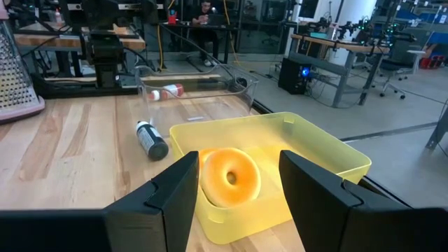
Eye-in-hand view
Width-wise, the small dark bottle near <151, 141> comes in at 3.4 cm.
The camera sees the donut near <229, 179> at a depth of 30.1 cm.
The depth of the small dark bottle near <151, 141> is 38.1 cm.
